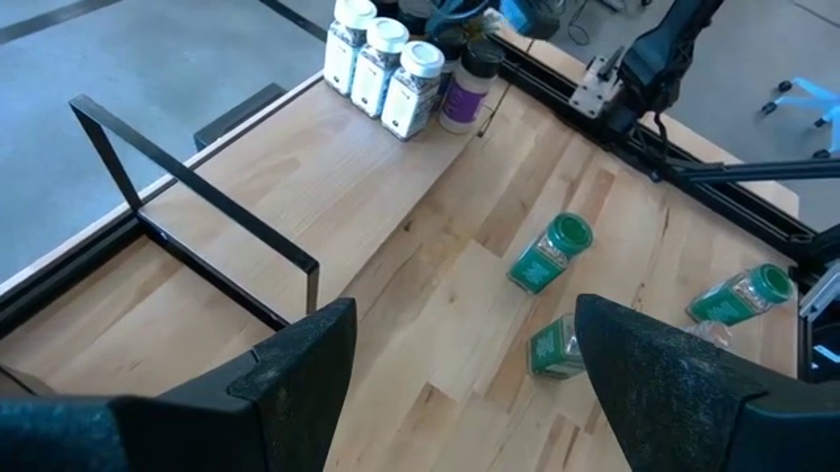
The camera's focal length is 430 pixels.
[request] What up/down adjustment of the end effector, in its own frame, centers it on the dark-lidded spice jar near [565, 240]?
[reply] 91 mm down
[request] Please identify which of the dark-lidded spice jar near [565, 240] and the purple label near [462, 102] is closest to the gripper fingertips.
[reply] dark-lidded spice jar
